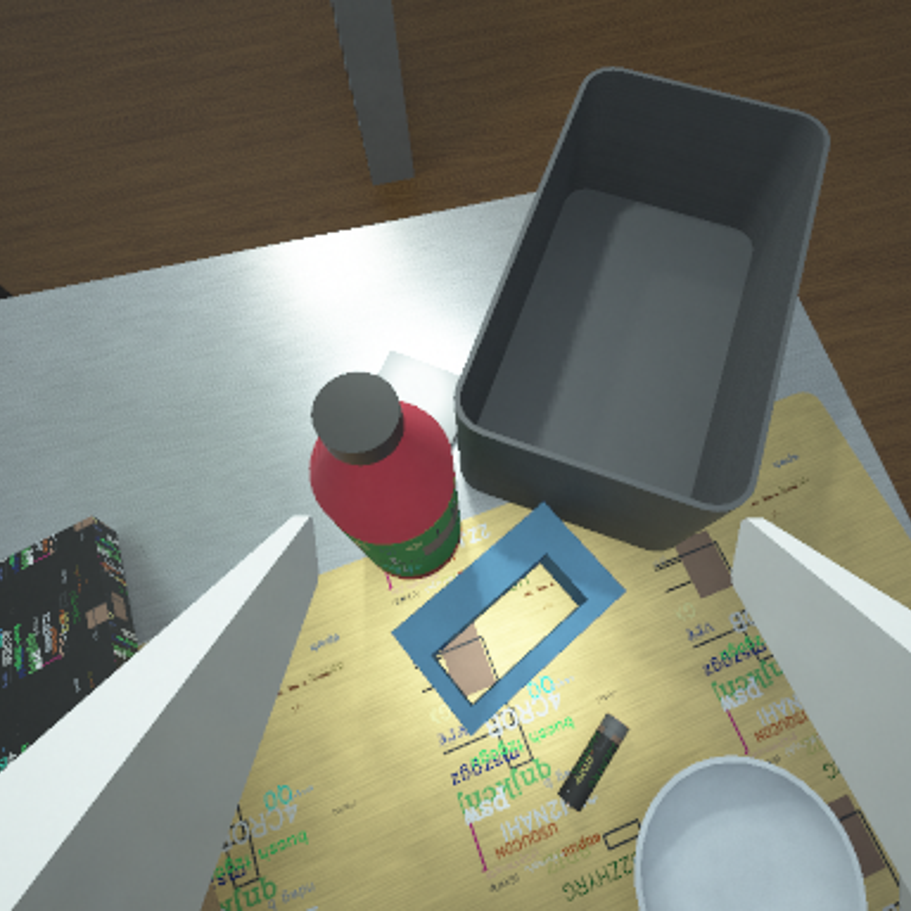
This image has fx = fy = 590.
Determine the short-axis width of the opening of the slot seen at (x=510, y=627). About 0.03 m
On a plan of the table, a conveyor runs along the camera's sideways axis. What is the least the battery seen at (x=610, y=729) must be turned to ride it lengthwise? About 53 degrees
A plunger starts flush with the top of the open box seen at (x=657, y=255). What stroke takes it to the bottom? About 0.10 m
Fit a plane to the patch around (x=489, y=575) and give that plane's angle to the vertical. About 90 degrees
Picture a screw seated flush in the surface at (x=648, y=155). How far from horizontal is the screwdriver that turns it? About 0 degrees
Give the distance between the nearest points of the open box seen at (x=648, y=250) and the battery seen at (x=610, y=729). About 0.10 m
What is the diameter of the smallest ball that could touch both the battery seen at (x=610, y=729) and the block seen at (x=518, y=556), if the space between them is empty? About 0.04 m
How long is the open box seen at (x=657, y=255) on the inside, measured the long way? About 0.25 m
